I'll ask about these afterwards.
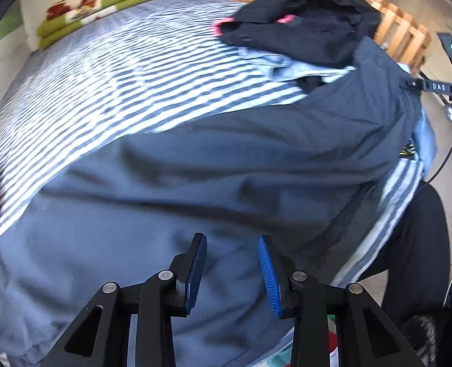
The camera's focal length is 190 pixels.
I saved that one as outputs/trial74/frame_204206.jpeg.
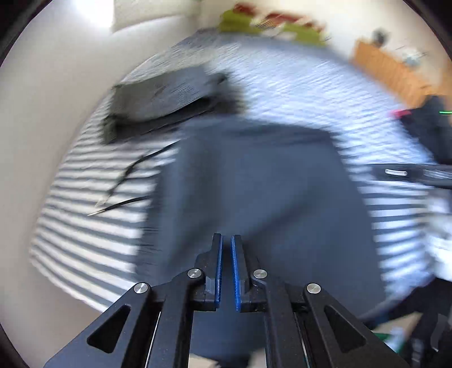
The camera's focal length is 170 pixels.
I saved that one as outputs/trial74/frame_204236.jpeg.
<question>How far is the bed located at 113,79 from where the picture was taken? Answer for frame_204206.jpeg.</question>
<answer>The depth is 11.1in.</answer>
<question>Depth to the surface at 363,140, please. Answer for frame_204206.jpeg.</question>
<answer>The surface at 363,140 sits about 8.3in away.</answer>
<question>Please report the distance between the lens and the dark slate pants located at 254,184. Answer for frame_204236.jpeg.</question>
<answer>About 9.3in from the camera.</answer>
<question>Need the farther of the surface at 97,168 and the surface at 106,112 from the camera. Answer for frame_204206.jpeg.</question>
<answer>Probably the surface at 106,112.</answer>
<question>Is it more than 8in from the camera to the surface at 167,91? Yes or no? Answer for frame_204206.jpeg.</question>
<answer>yes</answer>
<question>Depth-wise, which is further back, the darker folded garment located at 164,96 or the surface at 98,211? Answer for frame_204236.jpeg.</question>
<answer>The darker folded garment located at 164,96 is more distant.</answer>
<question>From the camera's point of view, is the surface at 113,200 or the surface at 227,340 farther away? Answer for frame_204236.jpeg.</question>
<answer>The surface at 113,200 sits farther back.</answer>
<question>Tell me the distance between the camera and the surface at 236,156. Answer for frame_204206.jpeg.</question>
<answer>7.1in from the camera.</answer>
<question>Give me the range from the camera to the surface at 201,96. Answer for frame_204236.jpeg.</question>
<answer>It's about 11.5in away.</answer>
